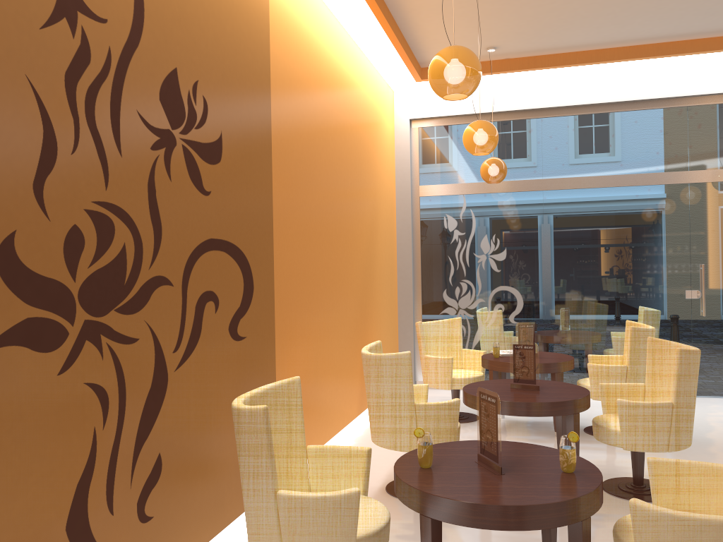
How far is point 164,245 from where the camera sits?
9.84 ft

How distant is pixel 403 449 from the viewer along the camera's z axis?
410 centimetres

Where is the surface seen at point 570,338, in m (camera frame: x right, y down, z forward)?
(2.56, 0.82, 7.66)

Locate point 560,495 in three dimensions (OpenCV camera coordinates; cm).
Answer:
(75, 84, 235)

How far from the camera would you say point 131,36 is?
110 inches

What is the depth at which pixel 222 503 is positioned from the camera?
11.5ft

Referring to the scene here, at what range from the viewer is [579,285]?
25.0ft

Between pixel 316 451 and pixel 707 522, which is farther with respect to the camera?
pixel 316 451

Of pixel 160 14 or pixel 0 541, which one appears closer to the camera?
pixel 0 541

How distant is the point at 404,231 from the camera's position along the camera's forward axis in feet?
26.6

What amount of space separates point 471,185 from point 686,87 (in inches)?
105

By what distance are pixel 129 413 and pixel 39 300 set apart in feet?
2.37

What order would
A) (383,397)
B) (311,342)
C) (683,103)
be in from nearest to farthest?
1. (383,397)
2. (311,342)
3. (683,103)

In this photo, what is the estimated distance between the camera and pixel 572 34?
660 centimetres

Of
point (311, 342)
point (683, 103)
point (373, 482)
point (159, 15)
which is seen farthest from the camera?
point (683, 103)

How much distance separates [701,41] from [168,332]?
6.58 meters

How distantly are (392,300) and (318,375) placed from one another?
285 centimetres

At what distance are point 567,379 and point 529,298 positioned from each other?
108 centimetres

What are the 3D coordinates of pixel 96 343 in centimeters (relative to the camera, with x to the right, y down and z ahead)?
(-107, 29, 252)

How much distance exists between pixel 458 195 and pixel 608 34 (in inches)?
97.8

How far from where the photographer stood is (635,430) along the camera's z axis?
13.1 feet

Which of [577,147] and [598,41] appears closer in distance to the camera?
[598,41]

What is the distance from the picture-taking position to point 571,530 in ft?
7.80
